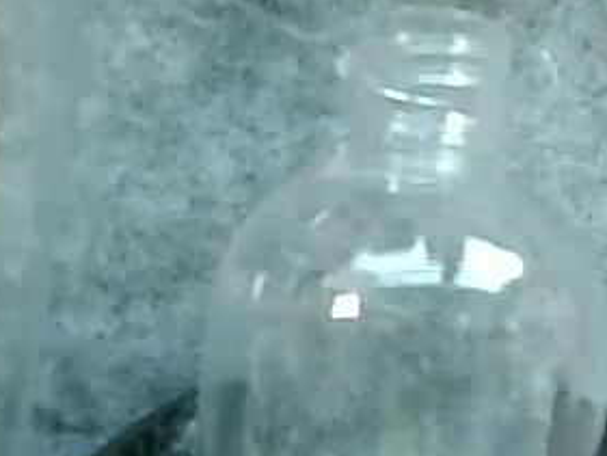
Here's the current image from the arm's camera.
**How far is pixel x=141, y=186 located from the bottle at x=394, y=364, in millimetres? Digits only.**
40

**Give the 3D distance separating pixel x=284, y=111 and pixel x=340, y=228. (in millimetres) Digits only.**
19

**Distance, pixel x=573, y=122 to pixel x=150, y=372, in millimetres? Digits only.**
67

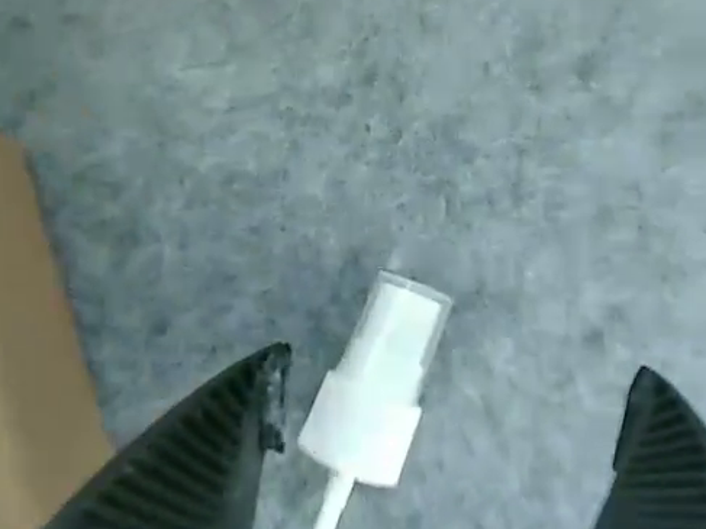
**How far is pixel x=19, y=368 located from pixel x=338, y=460, in millimetres? Digits only.**
71

**Give the 3D distance separating pixel x=264, y=3 and pixel x=142, y=223. (in millimetres) Digits only.**
66

**Distance, pixel x=419, y=63 to pixel x=647, y=25, in millimetres? Digits only.**
58

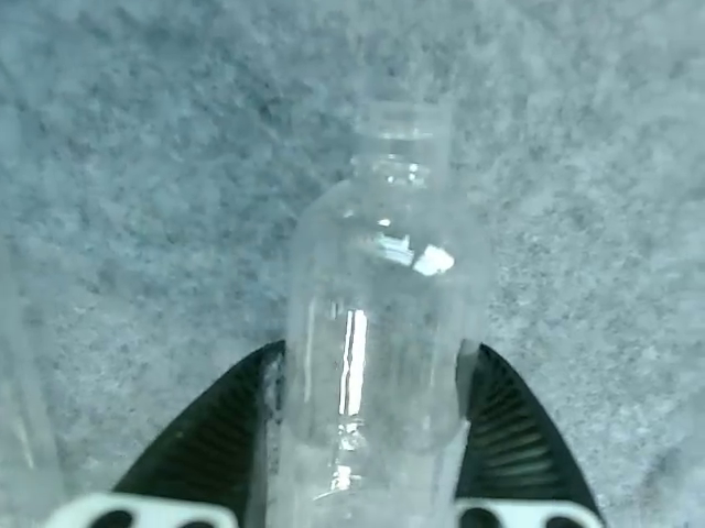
**How far is pixel x=503, y=421 located from pixel x=582, y=102, in millimetres? Digits only.**
77

**Give the 3D distance separating pixel x=223, y=217 and pixel x=176, y=316. (in millimetres) Digits only.**
28

**Distance, pixel x=91, y=149 to pixel x=640, y=102, in millimetres? Digits only.**
128

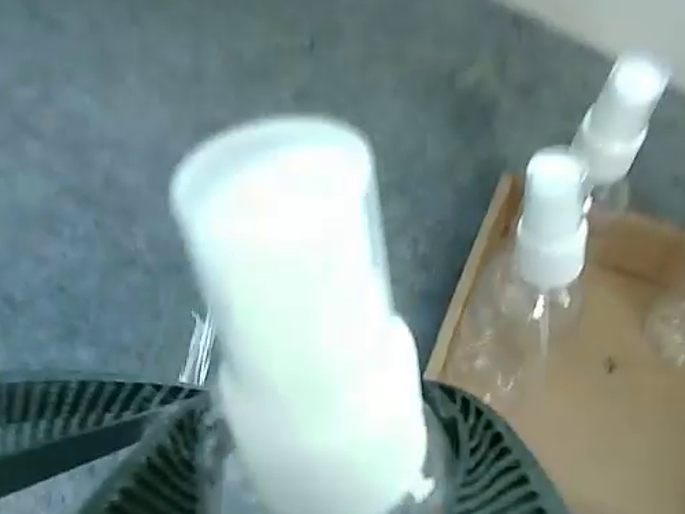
**How far is pixel x=18, y=139 located from the cardboard box at x=618, y=368, in millimetres? Digits only.**
368

**Give the 3D distance separating pixel x=345, y=0 and pixel x=658, y=505. (in millimetres) Digits only.**
366

**Distance, pixel x=462, y=317 to pixel x=407, y=135, in millimetres? Digits only.**
144

